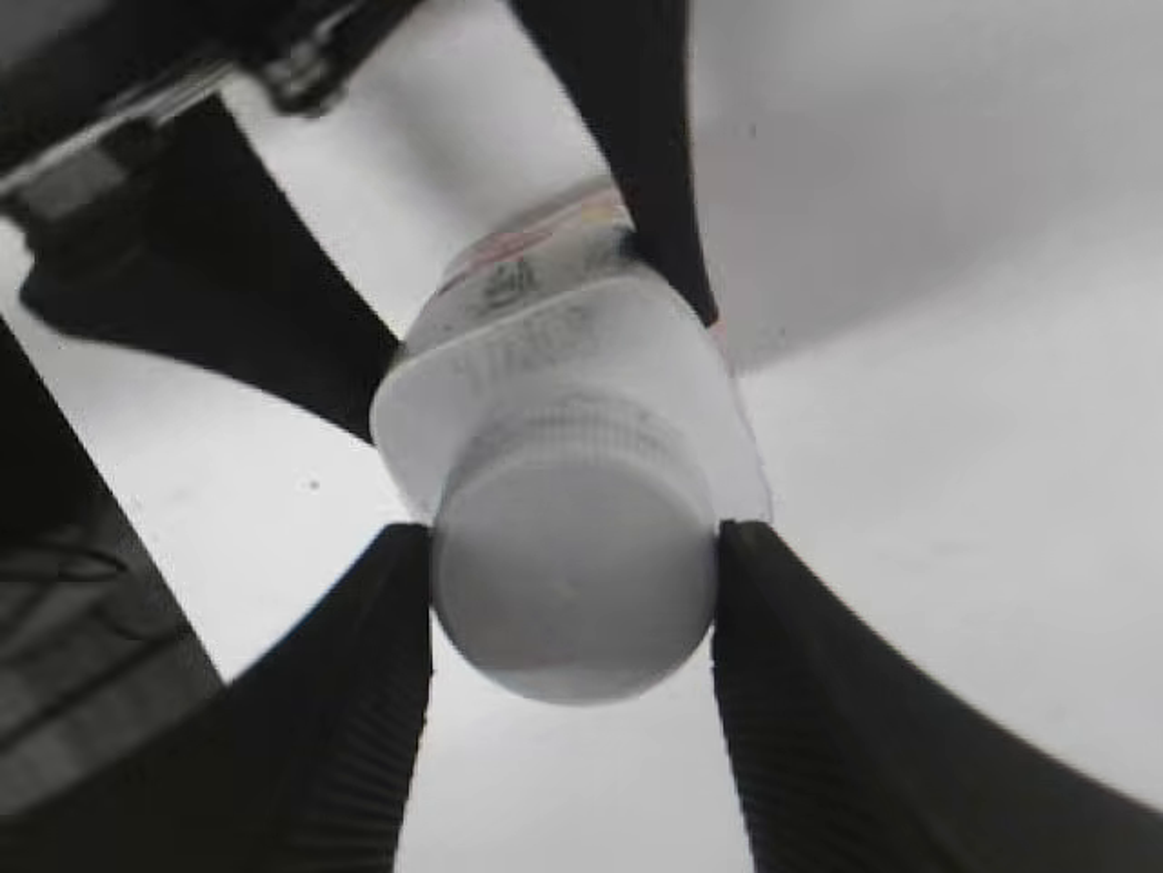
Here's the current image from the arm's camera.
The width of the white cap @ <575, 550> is 1.4 in.
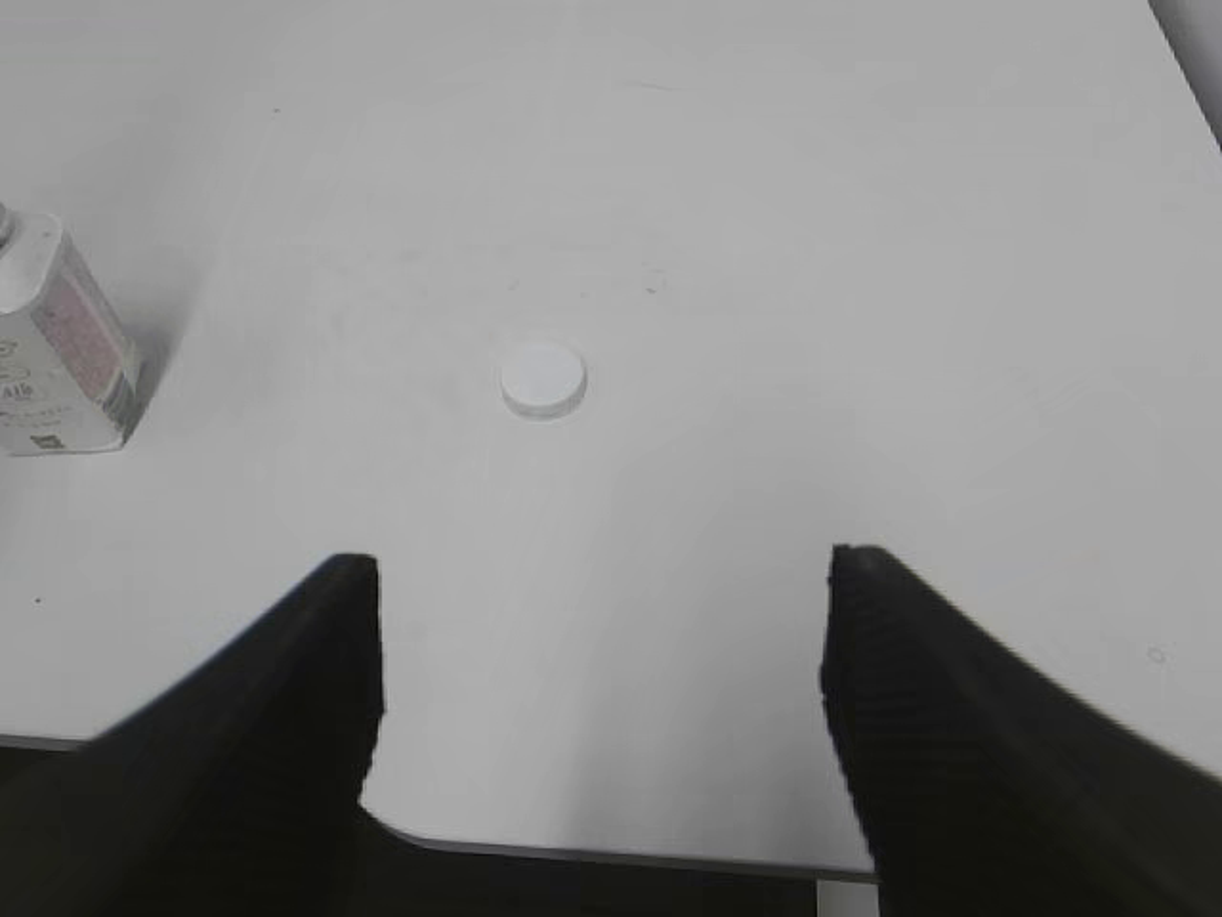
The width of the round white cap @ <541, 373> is 1.5 in.
